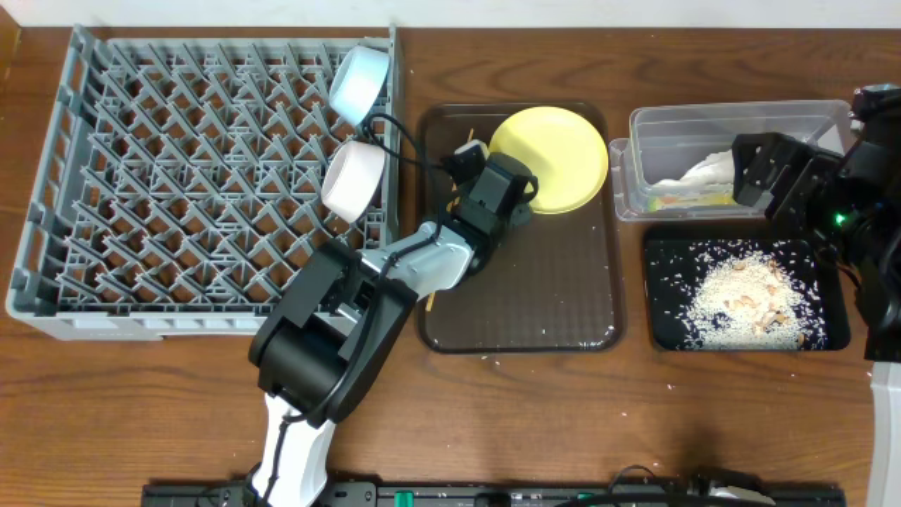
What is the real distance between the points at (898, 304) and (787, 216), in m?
0.156
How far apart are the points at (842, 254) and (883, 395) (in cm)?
13.0
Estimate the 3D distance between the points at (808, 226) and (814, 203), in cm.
2.8
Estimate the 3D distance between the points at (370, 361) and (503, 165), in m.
0.328
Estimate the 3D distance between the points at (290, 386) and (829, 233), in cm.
44.9
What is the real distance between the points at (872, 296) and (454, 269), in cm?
36.6
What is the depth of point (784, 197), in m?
0.535
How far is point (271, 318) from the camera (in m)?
0.516
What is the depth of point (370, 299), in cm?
54.0
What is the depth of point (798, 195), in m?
0.535
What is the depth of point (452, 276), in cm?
67.4
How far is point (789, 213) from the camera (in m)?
0.544
